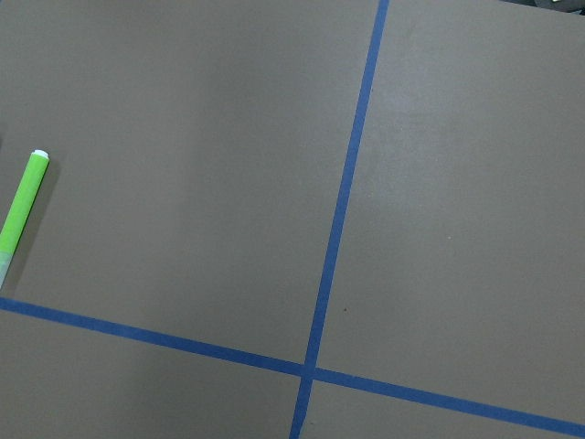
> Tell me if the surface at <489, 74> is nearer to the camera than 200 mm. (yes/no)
no
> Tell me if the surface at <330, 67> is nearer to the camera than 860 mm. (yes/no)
yes
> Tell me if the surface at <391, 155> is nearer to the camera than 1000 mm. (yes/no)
yes
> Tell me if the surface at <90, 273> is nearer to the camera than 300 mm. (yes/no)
no
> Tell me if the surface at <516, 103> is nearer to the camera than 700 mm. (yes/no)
yes
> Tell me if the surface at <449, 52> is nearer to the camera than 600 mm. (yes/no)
yes
